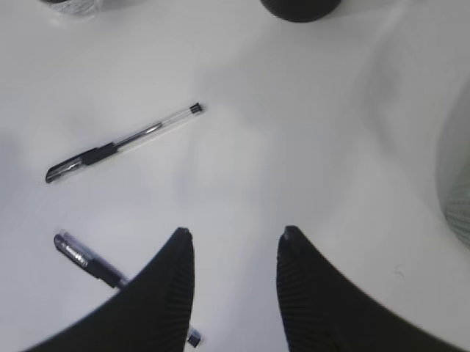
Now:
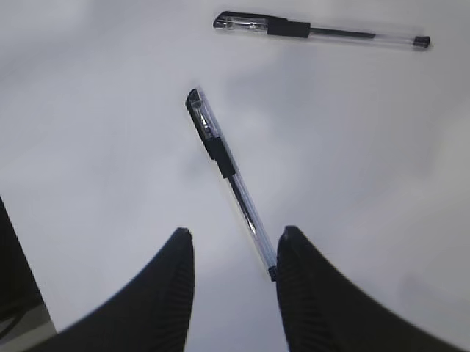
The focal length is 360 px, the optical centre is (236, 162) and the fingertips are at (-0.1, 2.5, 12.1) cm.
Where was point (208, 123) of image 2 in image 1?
[80, 253]
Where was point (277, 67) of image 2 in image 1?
[110, 184]
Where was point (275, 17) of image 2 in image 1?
[86, 152]
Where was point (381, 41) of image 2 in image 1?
[169, 124]
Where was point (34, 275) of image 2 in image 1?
out of view
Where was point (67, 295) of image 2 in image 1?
out of view
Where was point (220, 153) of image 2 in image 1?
[100, 270]
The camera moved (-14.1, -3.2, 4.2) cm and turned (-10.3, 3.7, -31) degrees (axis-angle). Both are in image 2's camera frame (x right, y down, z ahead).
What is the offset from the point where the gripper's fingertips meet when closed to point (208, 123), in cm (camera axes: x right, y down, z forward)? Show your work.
In image 1: (80, 253)
Lens distortion: small
Corrected for the turn = (80, 253) rotated by (10.3, -3.7, 31) degrees = (46, 90)
Parallax in x = 46 - 208 = -162 px
Pixels from centre = 46 - 236 = -190 px
Depth = (focal length · move right - pixels from centre · move ahead) / parallax = (360 · (-14.1) - (-190) · 4.2) / (-162) = (-5076 - (-798)) / (-162) = -4278 / (-162) = 26.4 cm
Right of the camera = (x - centre x) · depth / focal length = (208 - 236) · 26.4 / 360 = -2.1 cm
Down from the camera = (y - centre y) · depth / focal length = (123 - 162) · 26.4 / 360 = -2.9 cm
From the fingertips = (right, down, depth) - fingertips = (-2.1, -2.9, 26.4) - (-0.1, 2.5, 12.1) = (-2.0, -5.4, 14.3) cm
Would the fingertips close on that exact spot? no
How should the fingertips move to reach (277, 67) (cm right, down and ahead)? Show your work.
In image 1: (110, 184)
Lens distortion: small
Corrected for the turn = (110, 184) rotated by (10.3, -3.7, 31) degrees = (106, 44)
Parallax in x = 106 - 277 = -171 px
Pixels from centre = 106 - 236 = -130 px
Depth = (focal length · move right - pixels from centre · move ahead) / parallax = (360 · (-14.1) - (-130) · 4.2) / (-171) = (-5076 - (-546)) / (-171) = -4530 / (-171) = 26.5 cm
Right of the camera = (x - centre x) · depth / focal length = (277 - 236) · 26.5 / 360 = 3.0 cm
Down from the camera = (y - centre y) · depth / focal length = (67 - 162) · 26.5 / 360 = -7.0 cm
From the fingertips = (right, down, depth) - fingertips = (3.0, -7.0, 26.5) - (-0.1, 2.5, 12.1) = (3.1, -9.5, 14.4) cm
Would the fingertips close on that exact spot? no
